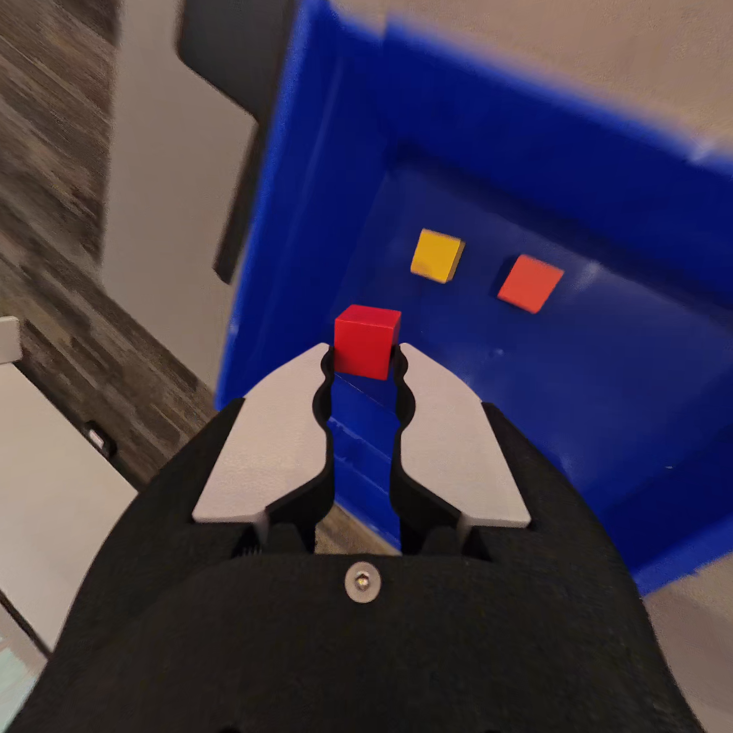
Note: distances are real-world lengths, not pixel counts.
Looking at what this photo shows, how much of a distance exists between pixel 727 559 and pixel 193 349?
1.615 ft

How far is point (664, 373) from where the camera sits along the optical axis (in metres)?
0.187

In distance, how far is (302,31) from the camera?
115 mm

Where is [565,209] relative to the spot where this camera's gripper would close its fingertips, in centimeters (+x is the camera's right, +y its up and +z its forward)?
(11.0, 7.8, 2.4)

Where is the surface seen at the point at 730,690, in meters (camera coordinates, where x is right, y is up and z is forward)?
(0.277, -0.247, 0.234)

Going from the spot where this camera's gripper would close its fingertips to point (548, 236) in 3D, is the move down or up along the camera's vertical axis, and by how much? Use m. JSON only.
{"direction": "up", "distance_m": 0.072}

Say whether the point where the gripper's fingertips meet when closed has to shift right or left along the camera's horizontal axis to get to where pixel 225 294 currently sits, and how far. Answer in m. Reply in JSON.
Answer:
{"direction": "left", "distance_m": 0.142}

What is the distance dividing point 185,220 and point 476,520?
35.7 centimetres

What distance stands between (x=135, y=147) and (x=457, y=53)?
13.30 inches

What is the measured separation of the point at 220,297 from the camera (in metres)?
0.317

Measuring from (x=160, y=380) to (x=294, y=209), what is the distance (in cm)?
187.5

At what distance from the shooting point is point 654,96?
0.154m

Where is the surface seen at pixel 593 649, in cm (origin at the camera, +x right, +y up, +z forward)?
(3.2, -4.0, 4.3)

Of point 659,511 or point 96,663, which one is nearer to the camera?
point 96,663

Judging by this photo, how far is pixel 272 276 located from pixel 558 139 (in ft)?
0.476

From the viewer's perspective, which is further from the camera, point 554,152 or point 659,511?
point 659,511

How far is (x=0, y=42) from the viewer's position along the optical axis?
1.344m

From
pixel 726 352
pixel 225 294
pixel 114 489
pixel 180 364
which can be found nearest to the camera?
pixel 726 352

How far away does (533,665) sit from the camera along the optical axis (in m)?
0.041

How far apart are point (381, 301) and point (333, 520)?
1.453 meters

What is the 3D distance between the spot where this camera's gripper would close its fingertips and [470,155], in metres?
0.124

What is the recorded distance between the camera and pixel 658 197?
114mm

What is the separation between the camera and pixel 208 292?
32.1 centimetres

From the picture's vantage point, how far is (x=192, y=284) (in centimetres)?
32.6

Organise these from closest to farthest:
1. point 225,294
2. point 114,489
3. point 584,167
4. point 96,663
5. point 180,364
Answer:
point 96,663
point 584,167
point 225,294
point 180,364
point 114,489

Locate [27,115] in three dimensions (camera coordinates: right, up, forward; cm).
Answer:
(-157.2, 116.3, 142.7)

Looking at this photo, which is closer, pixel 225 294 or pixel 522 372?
pixel 522 372
